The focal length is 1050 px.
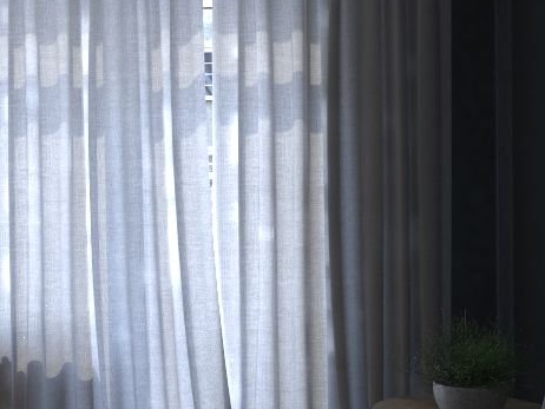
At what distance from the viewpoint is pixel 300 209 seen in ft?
13.7

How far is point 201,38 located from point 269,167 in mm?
580

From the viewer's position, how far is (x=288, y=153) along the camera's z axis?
162 inches

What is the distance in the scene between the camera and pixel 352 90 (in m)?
4.19

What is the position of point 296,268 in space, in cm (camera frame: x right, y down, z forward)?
(9, 25, 417)

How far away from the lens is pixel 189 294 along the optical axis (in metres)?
4.05

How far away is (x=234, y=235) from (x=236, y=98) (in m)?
0.54

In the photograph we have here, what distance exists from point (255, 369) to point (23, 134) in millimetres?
1293

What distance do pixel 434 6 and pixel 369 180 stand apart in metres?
0.73

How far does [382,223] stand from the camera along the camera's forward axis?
415 cm

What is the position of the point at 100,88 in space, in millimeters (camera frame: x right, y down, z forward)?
(-670, -452, 4049)

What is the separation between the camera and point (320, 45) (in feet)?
13.6

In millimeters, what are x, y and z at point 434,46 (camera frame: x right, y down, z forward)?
(630, -618, 4178)

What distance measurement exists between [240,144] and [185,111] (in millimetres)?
248

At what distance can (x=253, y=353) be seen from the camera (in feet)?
13.4

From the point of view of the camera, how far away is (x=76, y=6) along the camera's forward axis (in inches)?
159

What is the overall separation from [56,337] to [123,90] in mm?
1006

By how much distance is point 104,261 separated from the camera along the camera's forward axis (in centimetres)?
404
